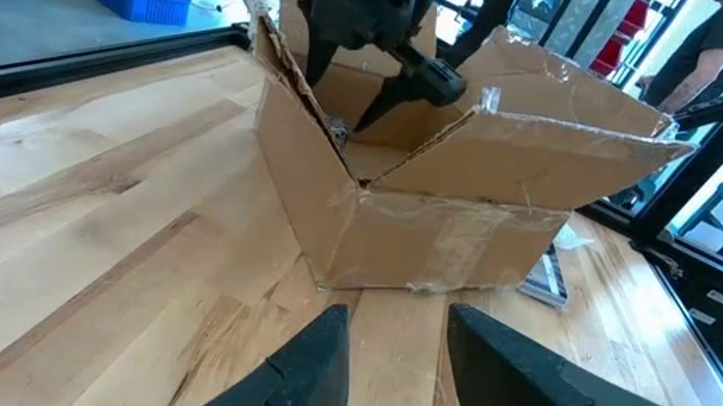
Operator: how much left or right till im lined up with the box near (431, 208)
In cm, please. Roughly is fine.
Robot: 4 cm to the right.
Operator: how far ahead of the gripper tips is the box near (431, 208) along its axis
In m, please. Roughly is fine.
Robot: Approx. 0.21 m.
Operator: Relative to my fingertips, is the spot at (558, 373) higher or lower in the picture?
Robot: Lower.
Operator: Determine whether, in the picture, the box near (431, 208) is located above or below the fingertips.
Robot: Above.
